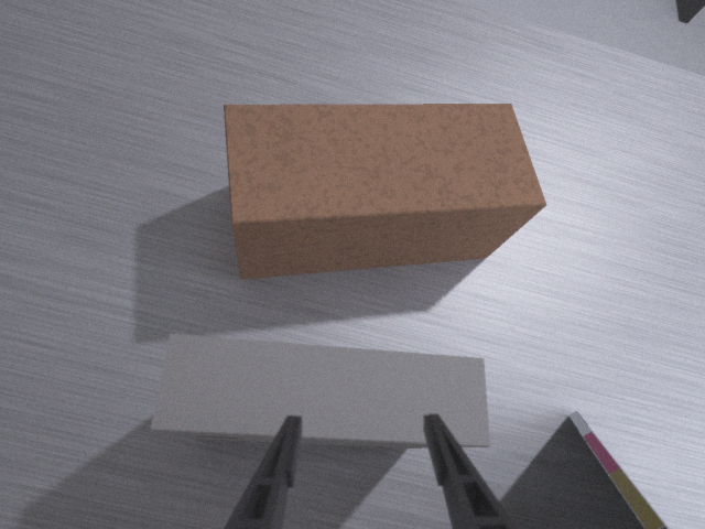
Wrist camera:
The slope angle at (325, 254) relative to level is 90 degrees.
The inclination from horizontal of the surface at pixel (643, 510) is 90 degrees.
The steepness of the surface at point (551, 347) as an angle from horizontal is 0 degrees.
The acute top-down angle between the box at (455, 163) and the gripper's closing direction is 8 degrees.
